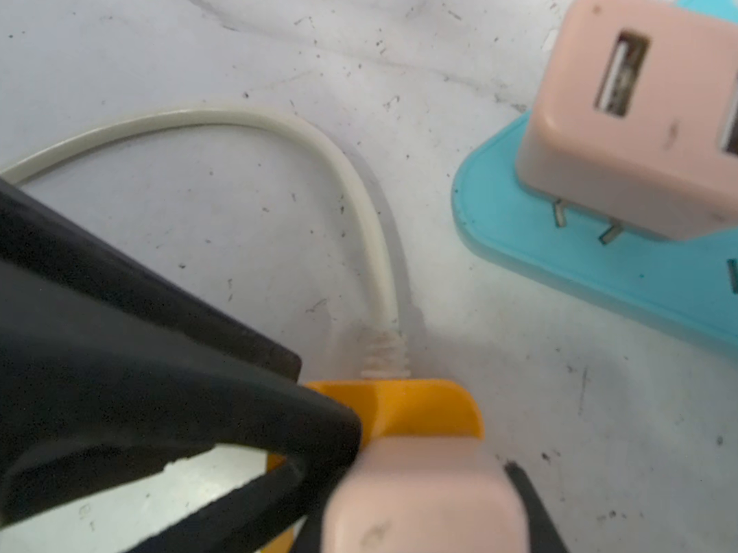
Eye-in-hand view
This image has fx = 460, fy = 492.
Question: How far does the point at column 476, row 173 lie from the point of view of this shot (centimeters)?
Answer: 11.2 cm

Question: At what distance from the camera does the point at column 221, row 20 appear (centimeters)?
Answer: 17.4 cm

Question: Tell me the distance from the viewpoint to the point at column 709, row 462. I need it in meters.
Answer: 0.121 m

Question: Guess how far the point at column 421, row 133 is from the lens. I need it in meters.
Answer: 0.152 m

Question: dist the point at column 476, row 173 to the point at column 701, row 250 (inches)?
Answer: 2.2 in

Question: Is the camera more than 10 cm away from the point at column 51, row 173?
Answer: yes

